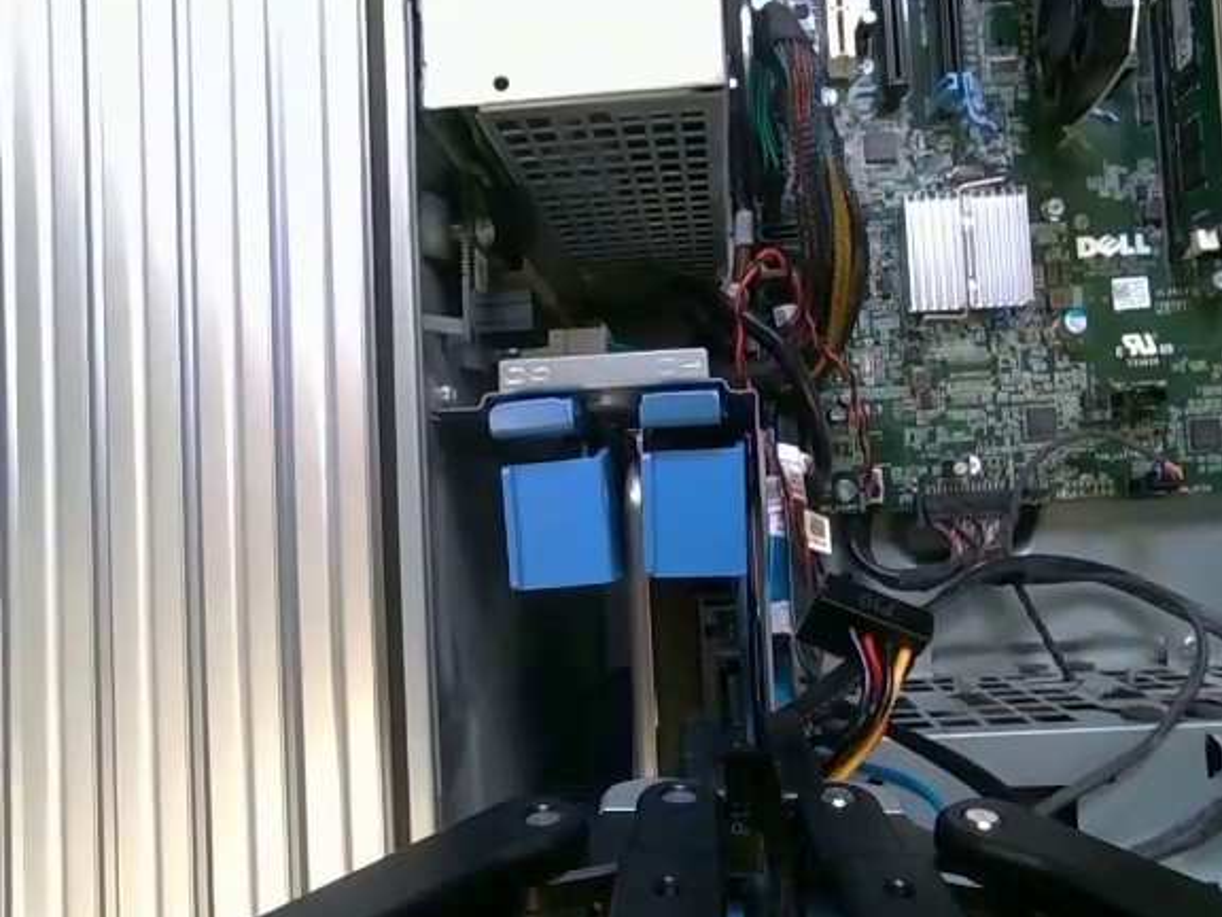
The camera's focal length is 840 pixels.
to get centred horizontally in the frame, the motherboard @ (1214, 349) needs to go left.
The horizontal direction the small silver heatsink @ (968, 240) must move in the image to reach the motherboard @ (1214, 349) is right.
